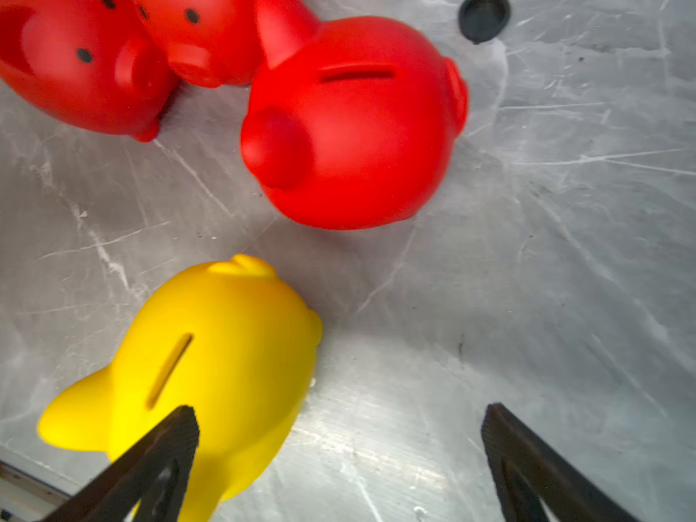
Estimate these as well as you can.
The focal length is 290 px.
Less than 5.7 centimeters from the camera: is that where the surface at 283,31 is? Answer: No
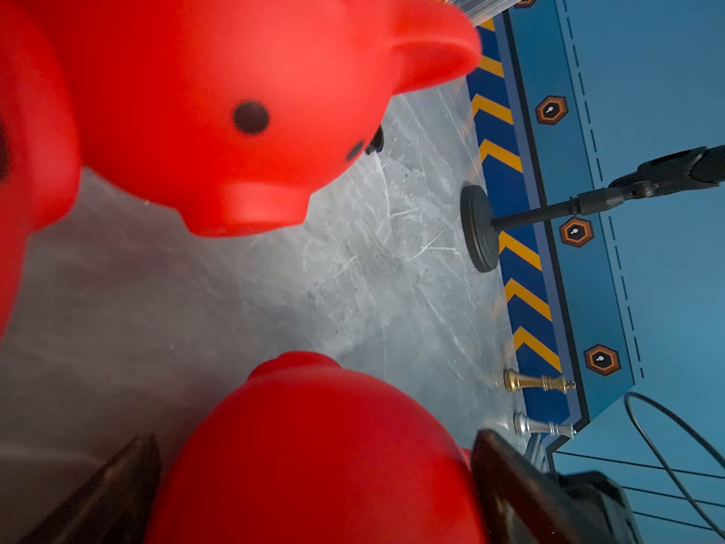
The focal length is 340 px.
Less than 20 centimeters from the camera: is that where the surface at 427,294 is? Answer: No
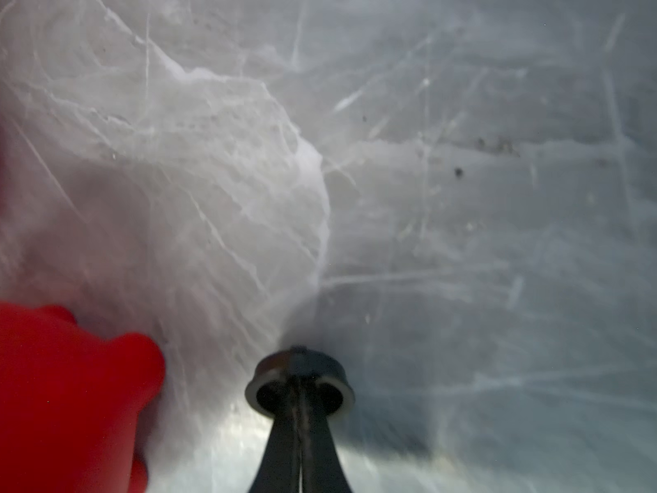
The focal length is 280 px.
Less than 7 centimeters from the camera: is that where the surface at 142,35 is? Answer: No
